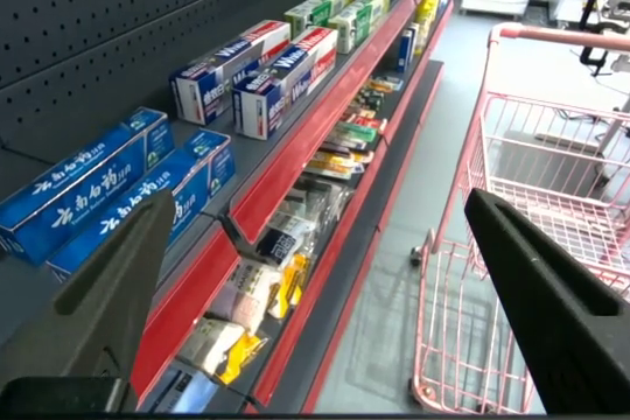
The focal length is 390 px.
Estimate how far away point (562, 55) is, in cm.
289.9
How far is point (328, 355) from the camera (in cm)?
111.0
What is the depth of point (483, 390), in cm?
114.7
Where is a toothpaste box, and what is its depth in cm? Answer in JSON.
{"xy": [39, 217], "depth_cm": 30.1}
